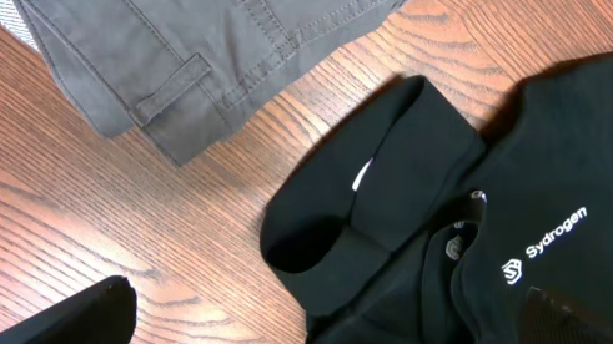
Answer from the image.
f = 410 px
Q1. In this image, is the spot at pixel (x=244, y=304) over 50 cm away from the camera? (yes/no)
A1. No

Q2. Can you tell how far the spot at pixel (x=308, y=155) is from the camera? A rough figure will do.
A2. Approx. 30 cm

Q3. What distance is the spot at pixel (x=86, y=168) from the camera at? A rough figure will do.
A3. Approx. 28 cm

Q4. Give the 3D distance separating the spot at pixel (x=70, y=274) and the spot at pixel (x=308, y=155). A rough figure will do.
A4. Approx. 19 cm

